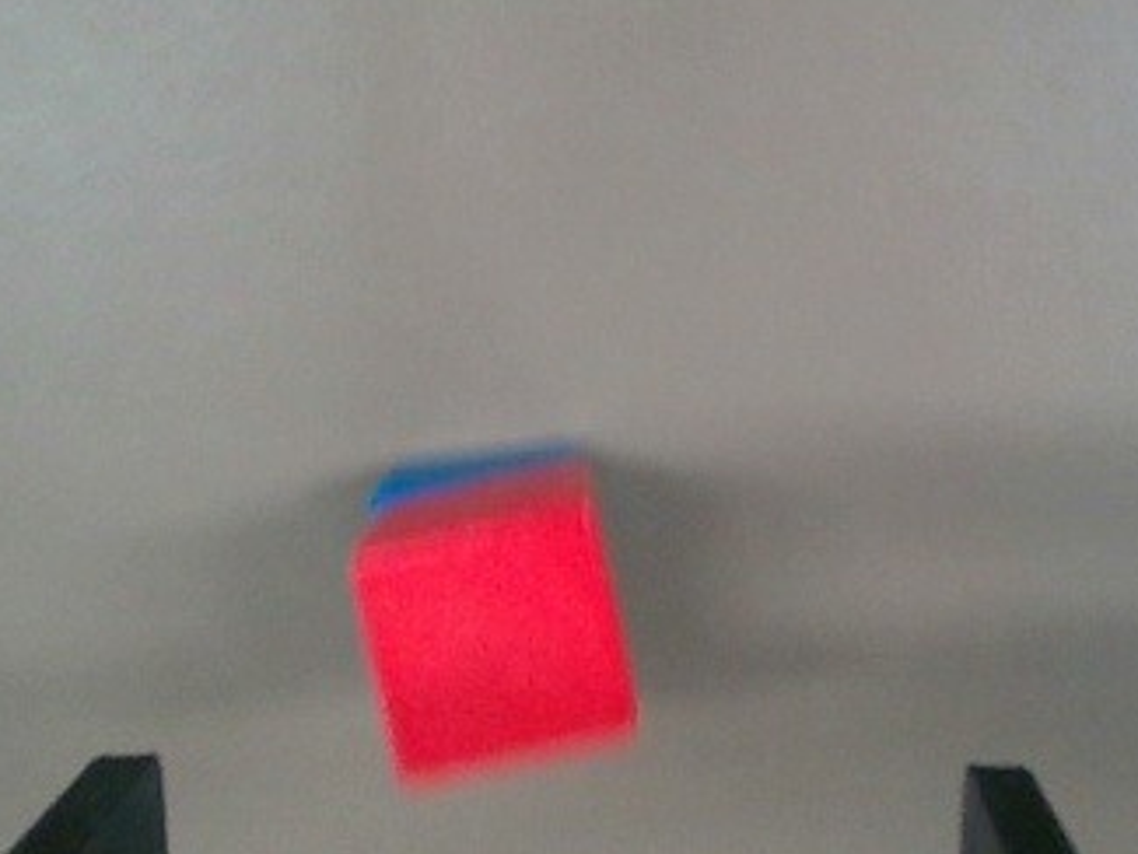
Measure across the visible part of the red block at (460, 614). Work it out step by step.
Actual span ≈ 5.1 cm
Opposite edges: (362, 636), (615, 582)
Span in the image = sqrt((615 - 362)^2 + (636 - 582)^2) = 259 px
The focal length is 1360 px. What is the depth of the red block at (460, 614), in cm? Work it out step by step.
Distance from the camera = focal length * actual span / span in the image = 1360 * 5.1 / 259 = 26.8 cm
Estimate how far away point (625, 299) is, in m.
0.360
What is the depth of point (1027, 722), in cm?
37.4
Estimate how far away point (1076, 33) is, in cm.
36.5
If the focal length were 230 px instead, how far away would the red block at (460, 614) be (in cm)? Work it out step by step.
Distance from the camera = focal length * actual span / span in the image = 230 * 5.1 / 259 = 4.5 cm
